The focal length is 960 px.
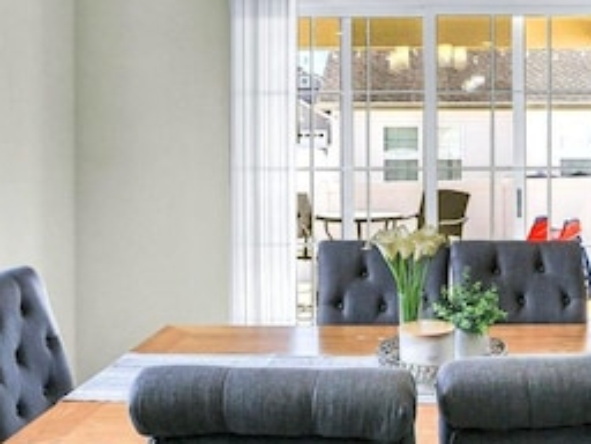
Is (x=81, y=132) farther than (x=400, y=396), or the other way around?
(x=81, y=132)

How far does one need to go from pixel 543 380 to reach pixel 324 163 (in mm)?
3098

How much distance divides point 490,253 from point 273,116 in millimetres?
1691

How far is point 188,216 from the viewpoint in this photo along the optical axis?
444 centimetres

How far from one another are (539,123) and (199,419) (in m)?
3.14

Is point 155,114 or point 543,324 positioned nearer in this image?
point 543,324

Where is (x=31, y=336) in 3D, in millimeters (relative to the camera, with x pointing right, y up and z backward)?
(-608, -261, -2385)

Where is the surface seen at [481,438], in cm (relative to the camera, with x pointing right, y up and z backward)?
(28, -32, -143)

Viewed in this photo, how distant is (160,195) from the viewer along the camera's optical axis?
14.6ft

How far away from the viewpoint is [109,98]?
4438 millimetres

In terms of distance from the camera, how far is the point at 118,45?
14.5 feet

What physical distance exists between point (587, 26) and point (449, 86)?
688 mm

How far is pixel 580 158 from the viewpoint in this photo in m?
4.21

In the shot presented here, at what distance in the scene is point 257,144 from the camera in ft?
14.2

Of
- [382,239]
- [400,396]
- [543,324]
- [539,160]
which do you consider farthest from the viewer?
[539,160]

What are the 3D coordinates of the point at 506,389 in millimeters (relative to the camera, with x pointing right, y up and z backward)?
(303, -240, -1367)

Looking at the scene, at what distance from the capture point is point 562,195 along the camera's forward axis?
13.9 ft

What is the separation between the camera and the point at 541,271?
2848mm

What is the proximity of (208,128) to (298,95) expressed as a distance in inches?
16.9

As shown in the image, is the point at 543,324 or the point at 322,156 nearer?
the point at 543,324

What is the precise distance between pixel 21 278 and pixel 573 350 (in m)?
1.36

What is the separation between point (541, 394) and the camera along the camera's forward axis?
1359 millimetres

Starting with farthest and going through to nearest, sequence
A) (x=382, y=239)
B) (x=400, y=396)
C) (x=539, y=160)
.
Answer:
(x=539, y=160) → (x=382, y=239) → (x=400, y=396)
